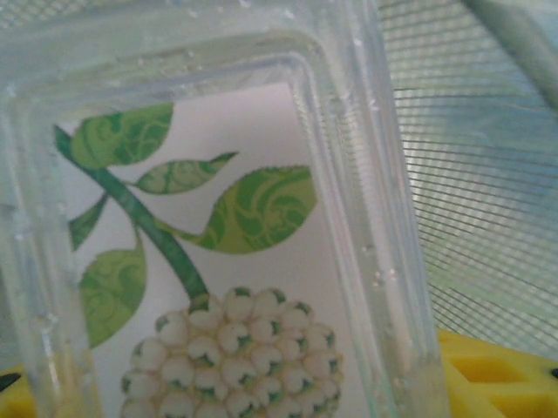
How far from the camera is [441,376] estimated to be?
61 millimetres

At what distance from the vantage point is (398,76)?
0.284 meters

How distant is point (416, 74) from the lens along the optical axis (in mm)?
277

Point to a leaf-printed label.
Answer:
(200,261)

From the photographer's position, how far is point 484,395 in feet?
0.183

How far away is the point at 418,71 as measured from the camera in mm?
275

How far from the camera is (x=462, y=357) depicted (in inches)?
2.67

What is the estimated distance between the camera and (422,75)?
0.275 metres
